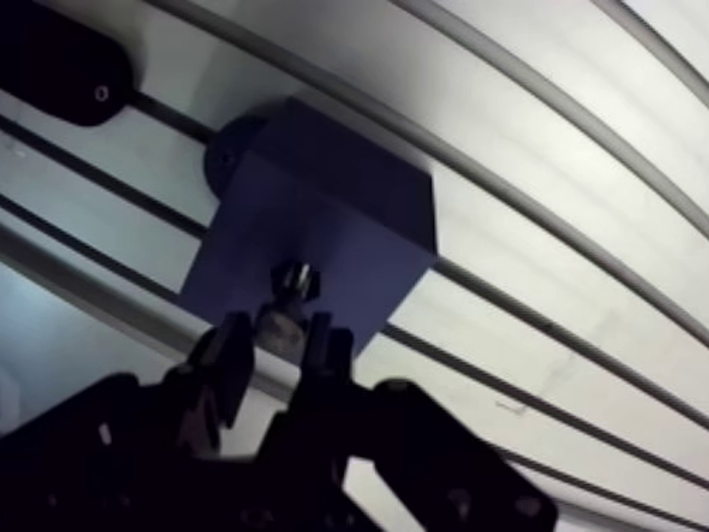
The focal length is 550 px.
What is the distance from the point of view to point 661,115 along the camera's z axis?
0.213 meters

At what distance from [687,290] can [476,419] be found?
0.153 meters

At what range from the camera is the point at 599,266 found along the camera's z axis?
0.262 metres

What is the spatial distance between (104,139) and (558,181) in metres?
0.222

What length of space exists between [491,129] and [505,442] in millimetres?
212

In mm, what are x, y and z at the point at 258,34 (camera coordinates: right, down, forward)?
(-42, -99, 215)

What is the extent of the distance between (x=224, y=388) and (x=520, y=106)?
16.9cm

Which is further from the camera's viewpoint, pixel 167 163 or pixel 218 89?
pixel 167 163

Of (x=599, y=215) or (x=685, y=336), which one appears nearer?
(x=599, y=215)

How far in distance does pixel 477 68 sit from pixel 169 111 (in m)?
0.145

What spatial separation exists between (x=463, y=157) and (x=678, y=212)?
116mm

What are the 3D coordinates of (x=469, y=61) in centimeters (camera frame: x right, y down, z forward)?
(4.8, -8.6, 21.4)

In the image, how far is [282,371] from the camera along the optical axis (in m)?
0.321

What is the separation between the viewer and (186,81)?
9.03 inches

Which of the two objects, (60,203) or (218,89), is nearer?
(218,89)

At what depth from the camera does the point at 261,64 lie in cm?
22.4

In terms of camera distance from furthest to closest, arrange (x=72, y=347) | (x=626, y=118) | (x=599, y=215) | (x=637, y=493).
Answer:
(x=637, y=493)
(x=72, y=347)
(x=599, y=215)
(x=626, y=118)

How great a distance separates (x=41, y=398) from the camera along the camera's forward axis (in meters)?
0.347

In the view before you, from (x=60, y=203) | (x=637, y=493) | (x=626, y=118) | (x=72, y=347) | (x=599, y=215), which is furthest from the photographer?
(x=637, y=493)

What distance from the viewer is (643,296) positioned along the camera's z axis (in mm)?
271

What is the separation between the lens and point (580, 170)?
23.4cm

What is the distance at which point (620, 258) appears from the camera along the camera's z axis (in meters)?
0.255

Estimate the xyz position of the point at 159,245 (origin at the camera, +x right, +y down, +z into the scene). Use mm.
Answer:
(-105, -11, 279)
